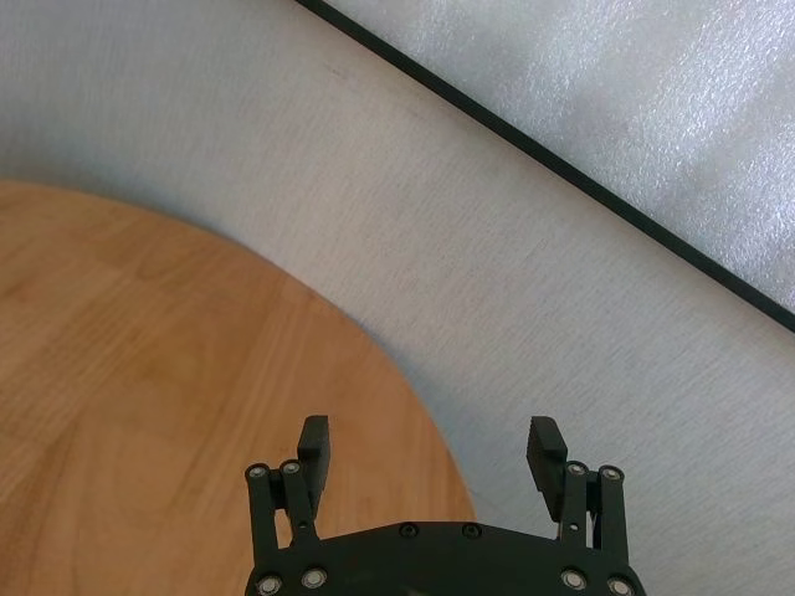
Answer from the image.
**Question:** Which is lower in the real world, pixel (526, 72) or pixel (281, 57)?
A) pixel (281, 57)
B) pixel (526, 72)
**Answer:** A) pixel (281, 57)

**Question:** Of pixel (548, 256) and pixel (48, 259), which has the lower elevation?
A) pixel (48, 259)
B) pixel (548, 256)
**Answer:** A) pixel (48, 259)

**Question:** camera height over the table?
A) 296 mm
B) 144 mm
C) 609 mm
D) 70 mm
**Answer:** A) 296 mm

